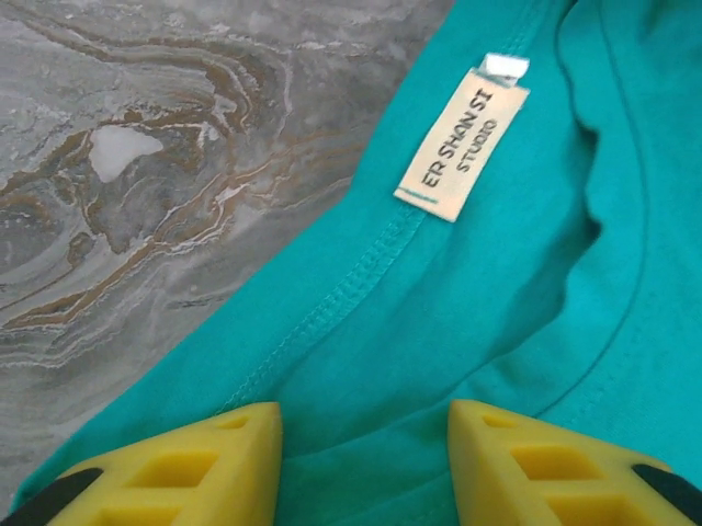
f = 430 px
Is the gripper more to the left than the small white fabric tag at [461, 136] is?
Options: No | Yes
Yes
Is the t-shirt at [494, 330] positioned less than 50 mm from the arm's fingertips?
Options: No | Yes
Yes
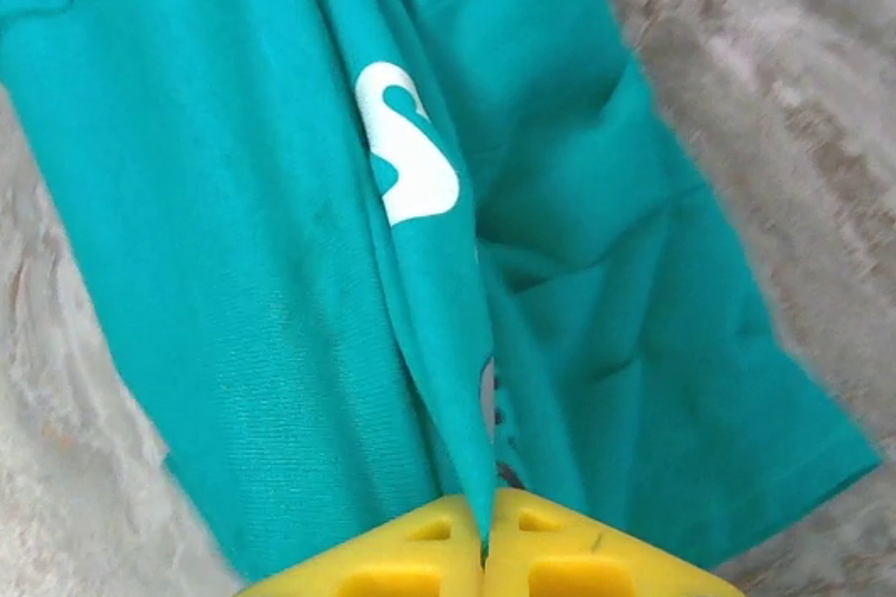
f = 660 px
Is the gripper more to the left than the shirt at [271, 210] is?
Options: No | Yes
No
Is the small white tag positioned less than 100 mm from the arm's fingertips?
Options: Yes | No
Yes
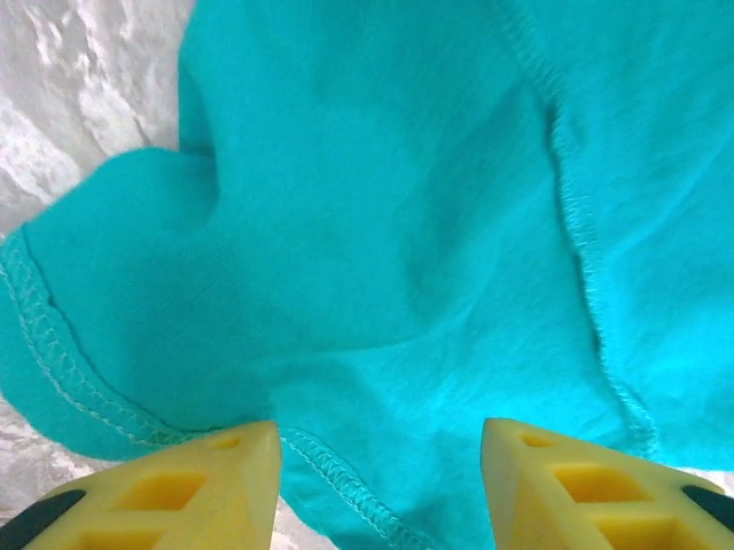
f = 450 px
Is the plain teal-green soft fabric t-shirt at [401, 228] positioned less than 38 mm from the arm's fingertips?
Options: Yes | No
No
